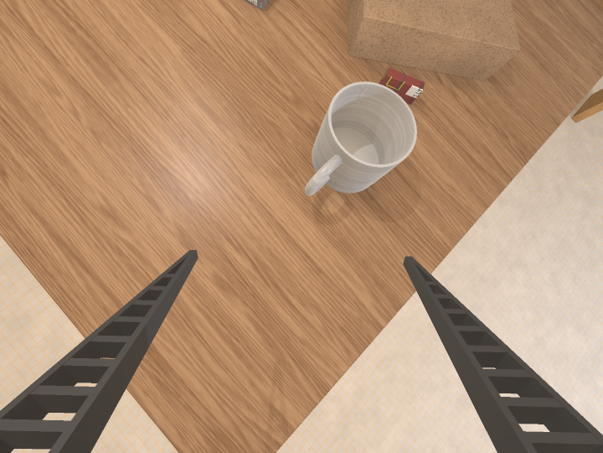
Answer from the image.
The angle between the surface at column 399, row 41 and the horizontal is 90 deg.
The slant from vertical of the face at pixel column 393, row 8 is 90 deg.
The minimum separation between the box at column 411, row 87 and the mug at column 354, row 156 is 70 millimeters.
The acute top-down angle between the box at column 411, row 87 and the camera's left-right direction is 16 deg.
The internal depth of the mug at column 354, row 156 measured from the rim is 71 millimeters.
